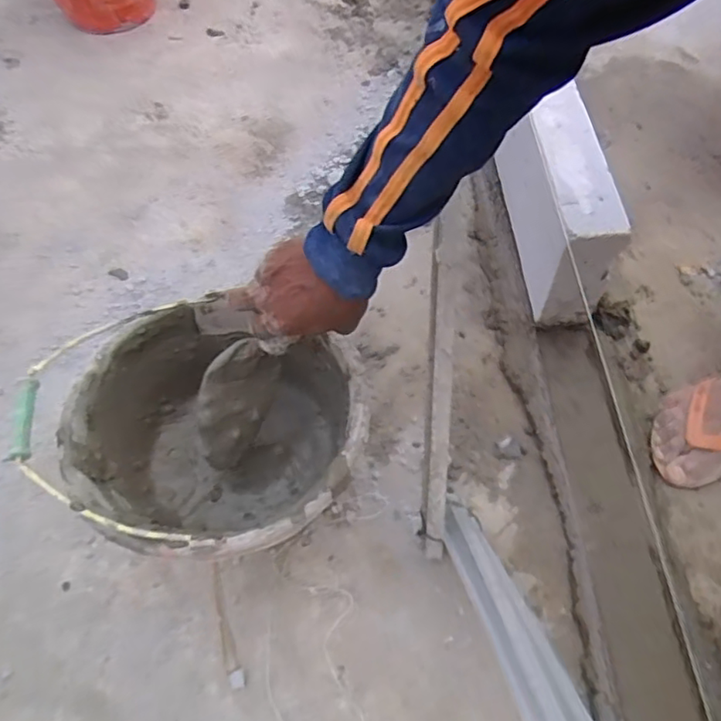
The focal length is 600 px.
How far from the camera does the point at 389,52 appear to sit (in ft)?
3.894

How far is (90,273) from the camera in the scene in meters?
0.926

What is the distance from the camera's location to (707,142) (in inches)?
40.45

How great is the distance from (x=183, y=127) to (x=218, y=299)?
0.595 metres

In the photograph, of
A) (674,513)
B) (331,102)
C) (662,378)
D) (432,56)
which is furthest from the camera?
(331,102)

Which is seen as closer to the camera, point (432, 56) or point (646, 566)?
point (432, 56)

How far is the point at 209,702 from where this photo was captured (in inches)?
25.40

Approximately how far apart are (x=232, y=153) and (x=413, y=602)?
802 mm

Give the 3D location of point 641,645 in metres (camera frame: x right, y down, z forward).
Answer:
(0.293, 0.295, 0.632)

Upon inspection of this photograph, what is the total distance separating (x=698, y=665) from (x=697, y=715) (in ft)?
0.149

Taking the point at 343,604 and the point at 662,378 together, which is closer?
the point at 343,604

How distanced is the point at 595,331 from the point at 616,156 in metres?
0.408

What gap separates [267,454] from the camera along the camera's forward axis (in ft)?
2.271

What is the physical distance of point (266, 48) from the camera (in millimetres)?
1223

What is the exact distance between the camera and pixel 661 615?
2.119 feet

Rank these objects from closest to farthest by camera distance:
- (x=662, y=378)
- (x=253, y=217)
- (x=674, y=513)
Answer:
(x=674, y=513), (x=662, y=378), (x=253, y=217)

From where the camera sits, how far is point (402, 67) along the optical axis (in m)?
1.172

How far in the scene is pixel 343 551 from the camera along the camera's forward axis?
704 mm

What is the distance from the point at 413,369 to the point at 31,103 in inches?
35.78

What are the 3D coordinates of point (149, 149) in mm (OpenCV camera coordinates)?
(-373, -378, 1068)

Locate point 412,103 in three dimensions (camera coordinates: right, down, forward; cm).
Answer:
(3.4, -16.6, 37.6)

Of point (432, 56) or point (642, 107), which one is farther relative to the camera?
point (642, 107)

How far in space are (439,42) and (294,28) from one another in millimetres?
1059
